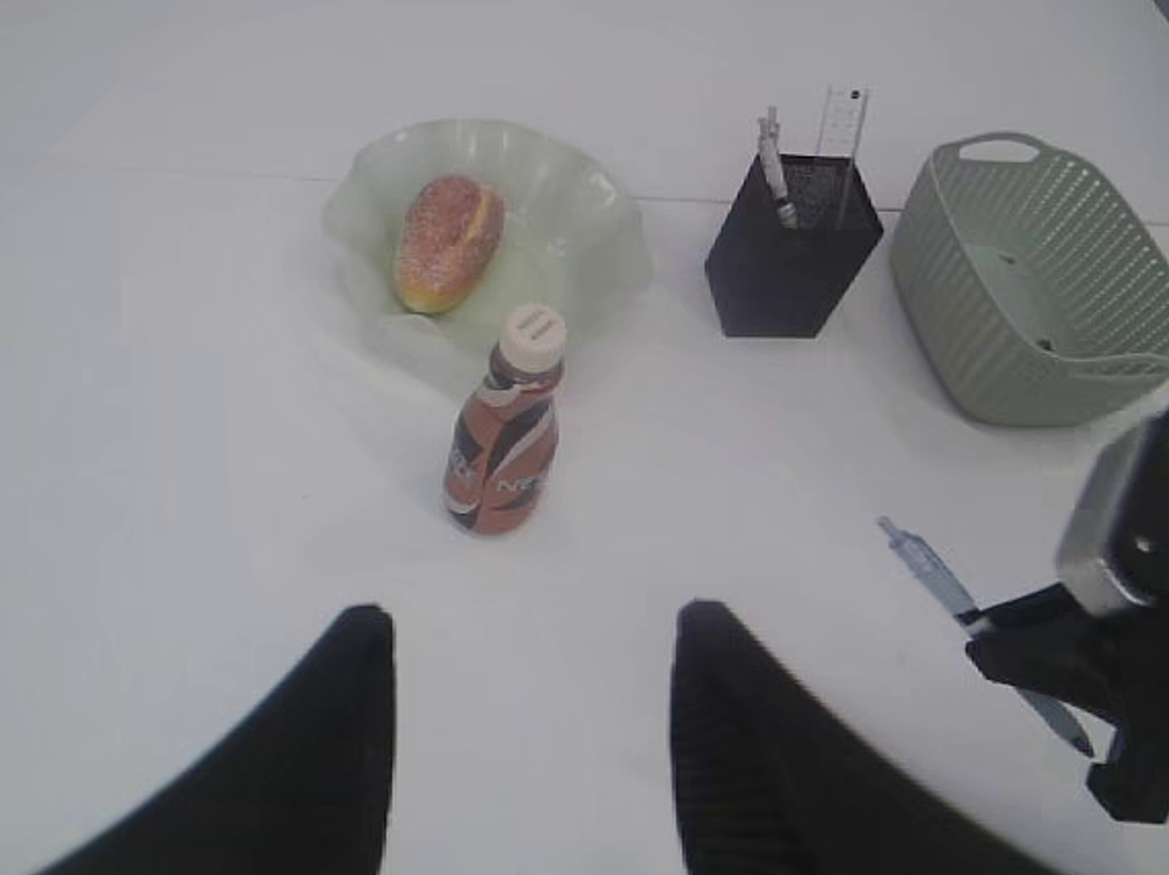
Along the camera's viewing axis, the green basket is 0.80 m out.
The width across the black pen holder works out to 0.10 m.
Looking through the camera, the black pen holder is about 0.66 m away.
